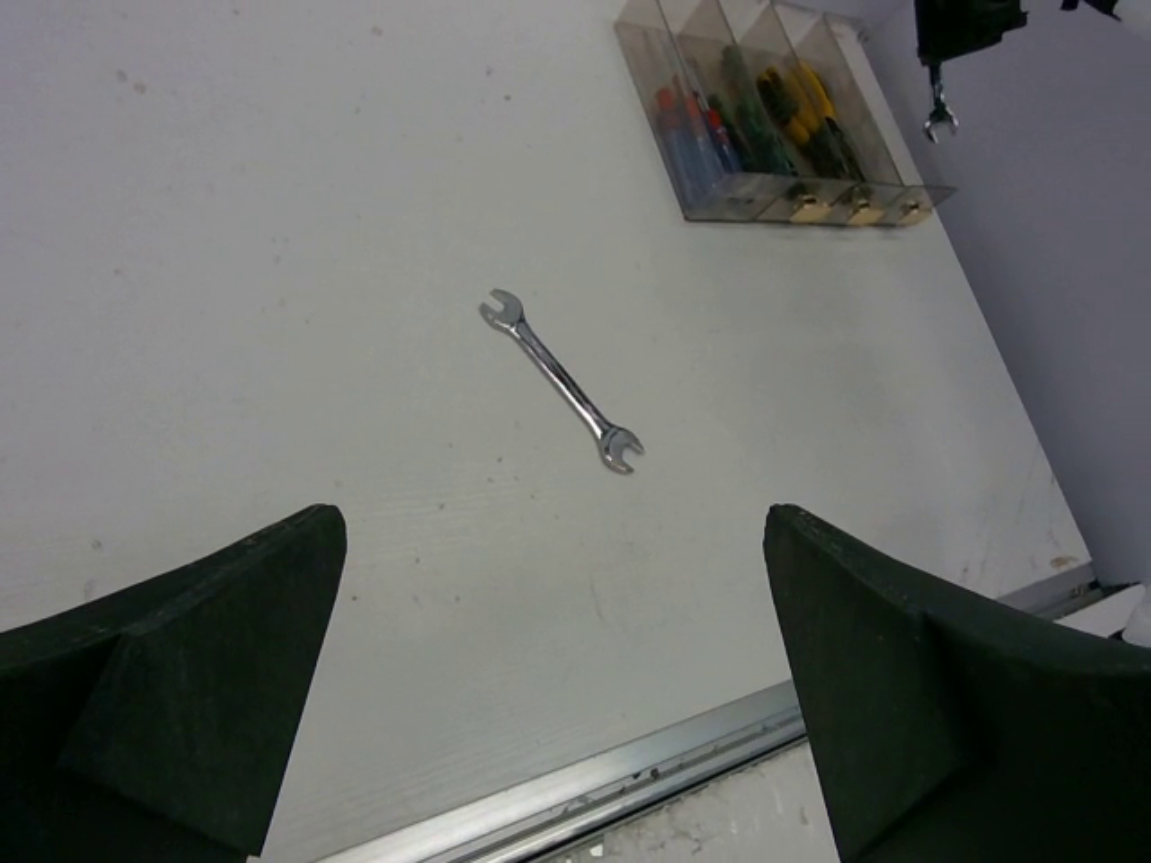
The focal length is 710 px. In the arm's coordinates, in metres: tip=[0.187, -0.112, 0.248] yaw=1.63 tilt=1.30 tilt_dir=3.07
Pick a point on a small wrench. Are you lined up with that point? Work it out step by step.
Small wrench: at (614, 439)
Spot straight below the gripper: (357, 642)
Gap right in the image ≈ 0.154 m
Gap up in the image ≈ 0.140 m
Image right, in the arm's axes = (cos(yaw), sin(yaw)) = (cos(1.63), sin(1.63)) = (-0.059, 0.998)
Image up, in the arm's axes = (-sin(yaw), cos(yaw)) = (-0.998, -0.059)
Move = gap right × image right + gap up × image up = 0.154 × (-0.059, 0.998) + 0.140 × (-0.998, -0.059) = (-0.149, 0.145) m
Goal = tip + move = (0.187, -0.112) + (-0.149, 0.145) = (0.038, 0.033) m
Length of the move = √((-0.149)² + 0.145²) = 0.208 m
Lined up (within 0.02 m)? 0.208 ≥ 0.02, so no
